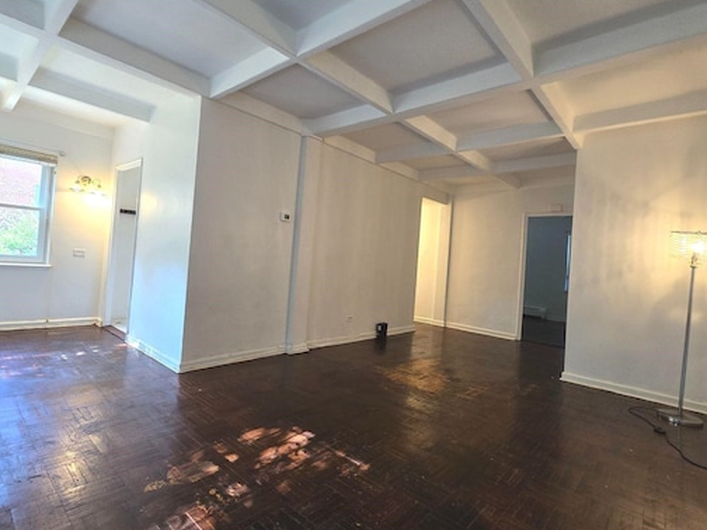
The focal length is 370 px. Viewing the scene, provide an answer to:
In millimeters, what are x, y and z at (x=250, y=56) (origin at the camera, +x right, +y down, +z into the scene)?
(-930, -1865, 3256)

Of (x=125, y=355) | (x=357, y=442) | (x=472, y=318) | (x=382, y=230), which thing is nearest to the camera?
(x=357, y=442)

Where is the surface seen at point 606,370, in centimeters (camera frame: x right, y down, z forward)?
(278, 117, 426)

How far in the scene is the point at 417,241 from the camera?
7026mm

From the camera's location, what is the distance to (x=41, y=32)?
8.81 feet

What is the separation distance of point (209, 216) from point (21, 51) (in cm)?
237

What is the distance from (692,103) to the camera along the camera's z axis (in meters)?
3.42

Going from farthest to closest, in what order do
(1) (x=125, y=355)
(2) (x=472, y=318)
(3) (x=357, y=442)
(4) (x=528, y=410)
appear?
(2) (x=472, y=318)
(1) (x=125, y=355)
(4) (x=528, y=410)
(3) (x=357, y=442)

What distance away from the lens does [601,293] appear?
14.2 ft

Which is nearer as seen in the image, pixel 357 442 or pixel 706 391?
pixel 357 442

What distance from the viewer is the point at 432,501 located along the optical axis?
6.64ft

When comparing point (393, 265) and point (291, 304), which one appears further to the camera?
point (393, 265)

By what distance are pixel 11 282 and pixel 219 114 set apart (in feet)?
12.6

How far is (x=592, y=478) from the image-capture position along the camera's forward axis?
2.40m

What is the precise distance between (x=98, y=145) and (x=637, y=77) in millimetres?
6695

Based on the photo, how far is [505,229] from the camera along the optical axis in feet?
23.7

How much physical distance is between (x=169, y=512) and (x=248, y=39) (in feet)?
10.7

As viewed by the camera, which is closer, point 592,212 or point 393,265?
point 592,212

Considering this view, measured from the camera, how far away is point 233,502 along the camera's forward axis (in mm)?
1879

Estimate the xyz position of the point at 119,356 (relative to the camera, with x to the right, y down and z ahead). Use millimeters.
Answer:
(-2679, 1046, 4152)

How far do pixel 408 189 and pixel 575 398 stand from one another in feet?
13.5

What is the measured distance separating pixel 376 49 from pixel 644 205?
330 centimetres

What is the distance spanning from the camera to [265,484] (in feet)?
6.73
